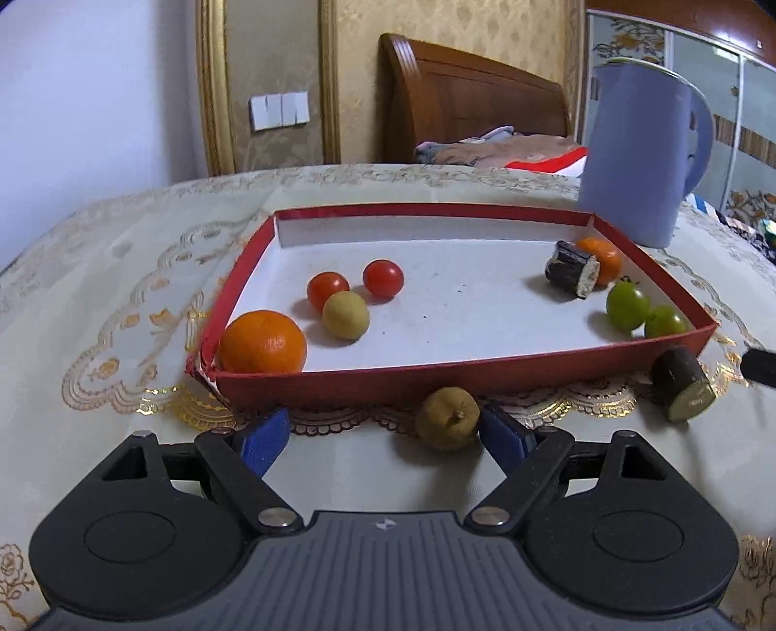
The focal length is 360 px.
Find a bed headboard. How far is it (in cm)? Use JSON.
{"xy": [465, 101], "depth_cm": 126.5}
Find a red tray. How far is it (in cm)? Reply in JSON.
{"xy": [485, 372], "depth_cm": 16.1}
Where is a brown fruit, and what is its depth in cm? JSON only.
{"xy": [447, 425], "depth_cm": 14.4}
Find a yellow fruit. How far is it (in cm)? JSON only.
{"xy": [346, 315], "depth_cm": 20.5}
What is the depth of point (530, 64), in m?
1.695
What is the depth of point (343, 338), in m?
0.218
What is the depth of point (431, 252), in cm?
30.8
